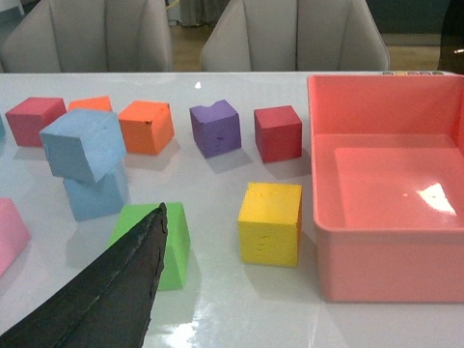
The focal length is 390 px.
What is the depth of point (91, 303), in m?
0.068
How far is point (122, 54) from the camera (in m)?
1.093
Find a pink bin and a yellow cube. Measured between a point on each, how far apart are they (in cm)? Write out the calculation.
Pink bin: at (395, 244), depth ≈ 31.2 cm
Yellow cube: at (270, 223), depth ≈ 37.5 cm
Difference in the image plane ≈ 10.3 cm
Depth difference = 37.5 - 31.2 = 6.3 cm
Distance = √(difference in the image plane² + depth difference²) = √(10.3² + 6.3²) = 12.1 cm
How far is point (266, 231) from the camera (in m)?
0.381
